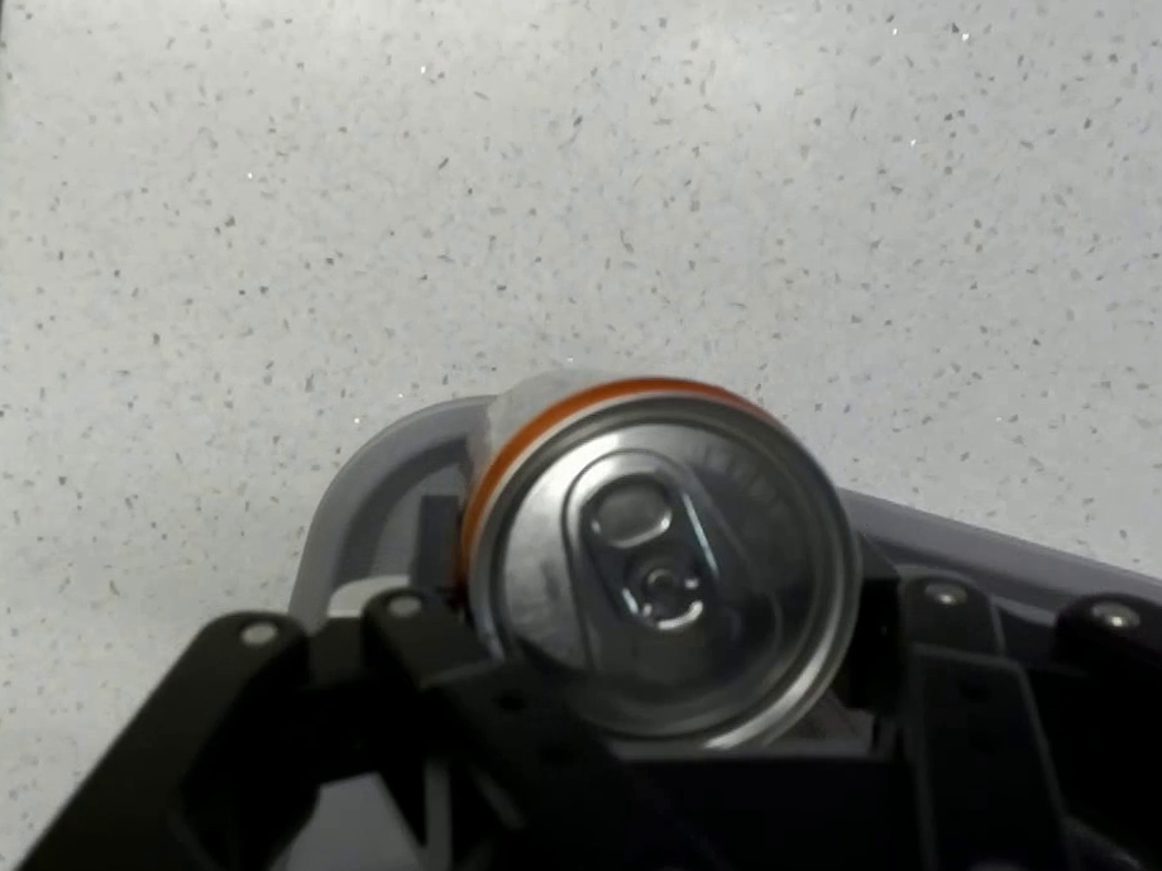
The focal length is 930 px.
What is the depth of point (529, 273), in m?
0.27
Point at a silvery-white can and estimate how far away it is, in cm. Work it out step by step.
Location: (663, 570)
Edge pixels: (461, 545), (860, 575)
Span in the image = sqrt((860 - 461)**2 + (575 - 545)**2) = 400 px
Physical span ~ 5.8 cm
Distance from the camera = focal length * physical span / span in the image = 930 * 5.8 / 400 = 13.5 cm
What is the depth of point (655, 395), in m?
0.13
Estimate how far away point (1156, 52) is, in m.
0.26
